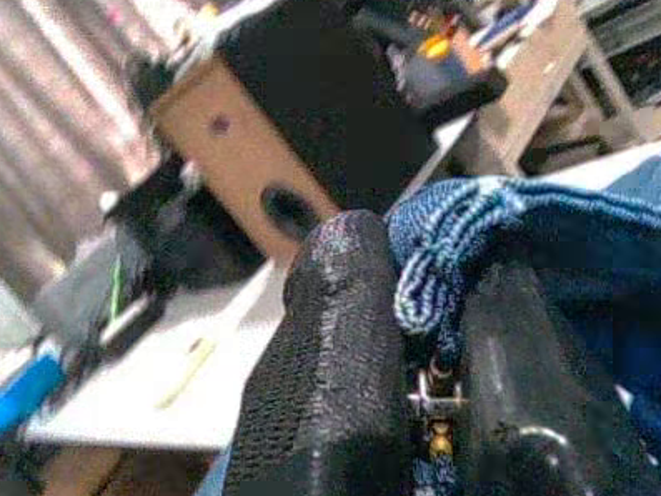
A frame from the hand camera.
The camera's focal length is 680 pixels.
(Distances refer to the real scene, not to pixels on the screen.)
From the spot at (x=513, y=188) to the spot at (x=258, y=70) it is 82.4 cm.
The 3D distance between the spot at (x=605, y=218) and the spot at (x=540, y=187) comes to 1.0 cm.
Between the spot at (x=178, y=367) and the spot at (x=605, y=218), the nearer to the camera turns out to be the spot at (x=605, y=218).
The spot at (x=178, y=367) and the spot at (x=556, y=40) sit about 93.1 cm from each other.
